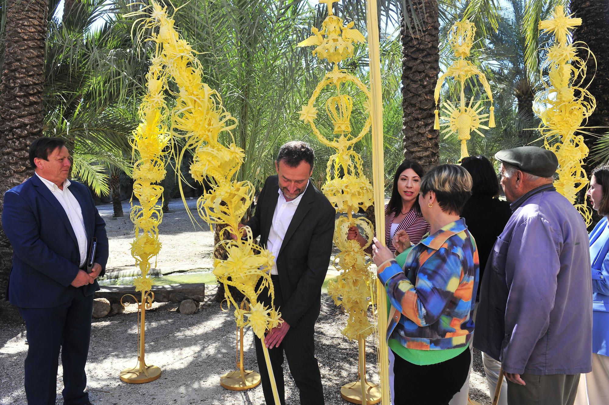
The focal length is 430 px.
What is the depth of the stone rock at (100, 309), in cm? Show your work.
Edge pixels: (101, 297), (101, 318)
Physical size ≈ 25.5 cm
Size in pixels = 318 − 297 = 21 px
Depth = focal length × physical size / size in pixels = 430 × 25.5 / 21 = 522.1 cm
